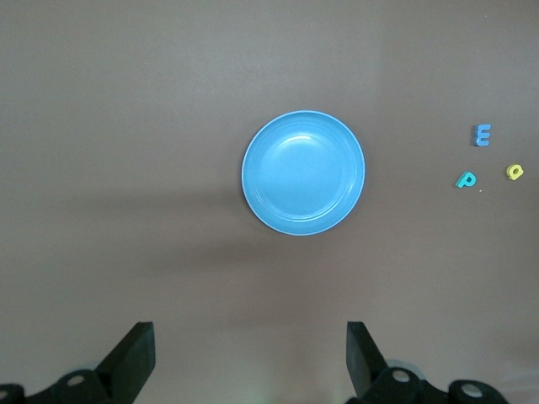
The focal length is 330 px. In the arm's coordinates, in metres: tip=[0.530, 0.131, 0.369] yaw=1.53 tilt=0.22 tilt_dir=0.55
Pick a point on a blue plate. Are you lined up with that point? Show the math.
Blue plate: pixel (303, 172)
Spot straight below the gripper: (236, 183)
Offset right in the image ≈ 0.110 m
Offset up in the image ≈ 0.013 m
Image right, in the arm's axes = (cos(yaw), sin(yaw)) = (cos(1.53), sin(1.53)) = (0.041, 0.999)
Image up, in the arm's axes = (-sin(yaw), cos(yaw)) = (-0.999, 0.041)
Move = offset right × image right + offset up × image up = 0.110 × (0.041, 0.999) + 0.013 × (-0.999, 0.041) = (-0.008, 0.110) m
Target = tip + move = (0.530, 0.131) + (-0.008, 0.110) = (0.522, 0.241) m
Distance to move = √((-0.008)² + 0.110²) = 0.110 m
Lined up (within 0.02 m)? 0.110 ≥ 0.02, so no
